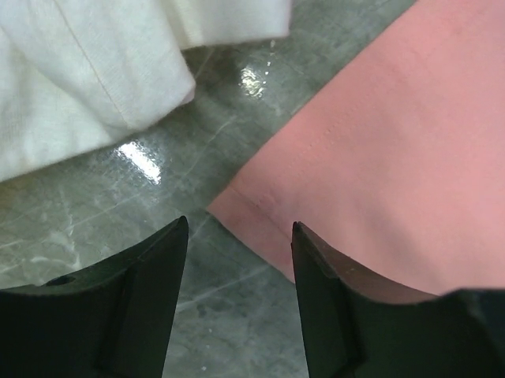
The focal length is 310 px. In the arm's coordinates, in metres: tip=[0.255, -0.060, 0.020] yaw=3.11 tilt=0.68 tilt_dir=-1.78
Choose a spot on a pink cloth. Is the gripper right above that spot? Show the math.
Pink cloth: at (388, 164)
Where the gripper would land: (236, 219)
Error right in the picture: about 0.080 m
Error up in the picture: about 0.029 m
Picture right, in the arm's axes = (cos(yaw), sin(yaw)) = (cos(3.11), sin(3.11)) = (-1.000, 0.032)
Picture up, in the arm's axes = (-sin(yaw), cos(yaw)) = (-0.032, -1.000)
Move = error right * picture right + error up * picture up = 0.080 * (-1.000, 0.032) + 0.029 * (-0.032, -1.000) = (-0.081, -0.026) m
Target = tip + move = (0.255, -0.060) + (-0.081, -0.026) = (0.174, -0.086) m
Distance to move = sqrt((-0.081)^2 + (-0.026)^2) = 0.085 m
Lined up (within 0.02 m)? 0.085 >= 0.02, so no
